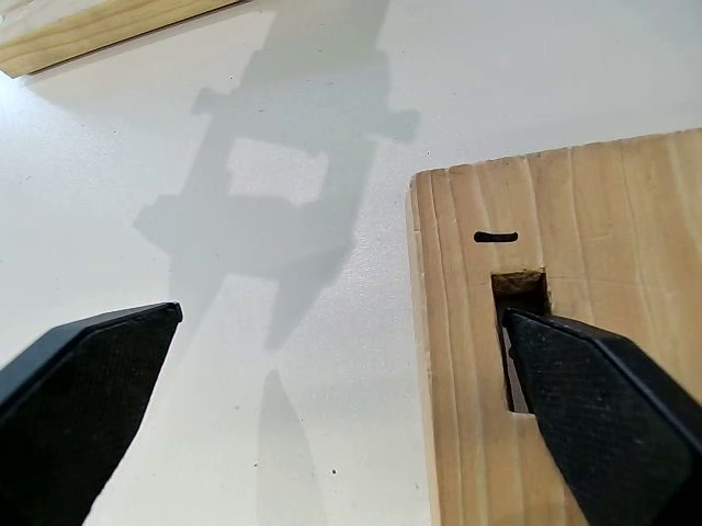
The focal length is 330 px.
From the camera's point of view, is the point at [291, 507] more than 200 mm away? True or false? Answer: False.
Which is at a greater distance from the camera, the point at [668, 329] or the point at [355, 324]? Answer: The point at [355, 324].
Say which is nearer to the lens: the point at [40, 275] or the point at [587, 398]. Answer: The point at [587, 398].
Give the depth of the point at [498, 228] relative to the camera. Answer: 102 mm.
Distance from the point at [40, 275] to the point at [668, 329]? Answer: 258 mm.
What distance is the point at [179, 480] from the camera at? Answer: 130 mm.
How far is the point at [498, 228] located from the point at [179, 480]? Answer: 149 mm.
